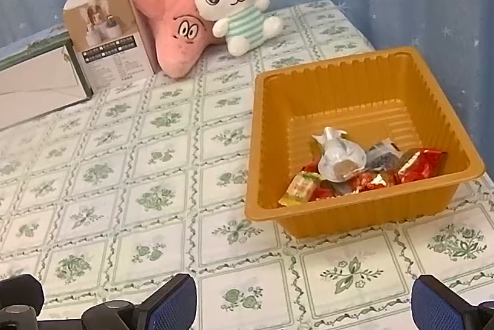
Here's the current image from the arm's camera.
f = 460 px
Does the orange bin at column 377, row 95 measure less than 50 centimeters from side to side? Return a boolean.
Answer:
True
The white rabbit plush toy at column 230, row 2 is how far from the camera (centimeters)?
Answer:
76.1 centimeters
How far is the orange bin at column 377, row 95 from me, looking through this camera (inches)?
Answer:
24.0 inches
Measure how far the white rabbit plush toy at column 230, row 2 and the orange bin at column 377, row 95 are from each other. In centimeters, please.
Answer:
34.0 centimeters
